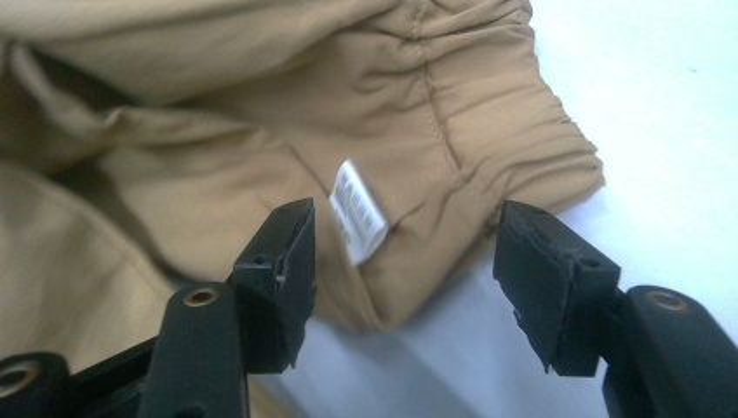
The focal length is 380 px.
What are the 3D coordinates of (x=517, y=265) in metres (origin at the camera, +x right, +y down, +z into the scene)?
(0.031, 0.012, 0.079)

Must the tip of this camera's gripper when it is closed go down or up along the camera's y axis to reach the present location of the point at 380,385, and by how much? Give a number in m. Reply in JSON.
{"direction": "down", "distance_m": 0.041}

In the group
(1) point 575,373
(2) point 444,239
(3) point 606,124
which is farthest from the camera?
(3) point 606,124

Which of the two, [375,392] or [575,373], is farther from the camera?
[375,392]

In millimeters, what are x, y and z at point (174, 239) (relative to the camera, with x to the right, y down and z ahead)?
(-53, 9, 104)

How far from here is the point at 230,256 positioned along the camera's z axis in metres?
0.10

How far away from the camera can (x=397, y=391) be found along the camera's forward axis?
101 mm

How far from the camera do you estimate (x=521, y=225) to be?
0.257 ft

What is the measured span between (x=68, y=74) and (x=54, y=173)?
32mm

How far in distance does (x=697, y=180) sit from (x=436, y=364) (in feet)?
0.35

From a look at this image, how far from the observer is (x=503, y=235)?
0.09 meters

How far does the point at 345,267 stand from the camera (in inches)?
3.50

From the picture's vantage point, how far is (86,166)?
11.3 centimetres

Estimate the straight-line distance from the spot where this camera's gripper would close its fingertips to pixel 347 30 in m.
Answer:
0.06

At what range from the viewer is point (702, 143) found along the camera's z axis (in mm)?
131

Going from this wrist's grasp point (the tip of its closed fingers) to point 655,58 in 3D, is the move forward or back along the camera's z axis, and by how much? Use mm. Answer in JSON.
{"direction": "forward", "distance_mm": 38}

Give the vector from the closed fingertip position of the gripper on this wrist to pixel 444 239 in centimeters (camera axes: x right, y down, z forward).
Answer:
(0.9, 0.1, -2.3)

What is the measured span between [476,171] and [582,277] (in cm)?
3.9

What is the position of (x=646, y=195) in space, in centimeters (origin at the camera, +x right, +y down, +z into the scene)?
(9.1, -0.4, 12.2)

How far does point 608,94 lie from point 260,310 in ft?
0.48

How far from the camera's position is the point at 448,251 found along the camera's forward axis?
8.9cm

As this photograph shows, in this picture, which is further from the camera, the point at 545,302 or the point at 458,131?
the point at 458,131

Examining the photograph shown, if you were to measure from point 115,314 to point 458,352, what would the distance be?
0.09 m

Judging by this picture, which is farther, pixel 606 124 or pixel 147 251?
pixel 606 124

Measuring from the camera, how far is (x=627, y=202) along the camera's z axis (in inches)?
4.79

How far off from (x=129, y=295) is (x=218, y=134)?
0.05 m

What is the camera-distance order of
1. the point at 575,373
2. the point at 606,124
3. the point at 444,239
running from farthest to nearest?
the point at 606,124, the point at 444,239, the point at 575,373
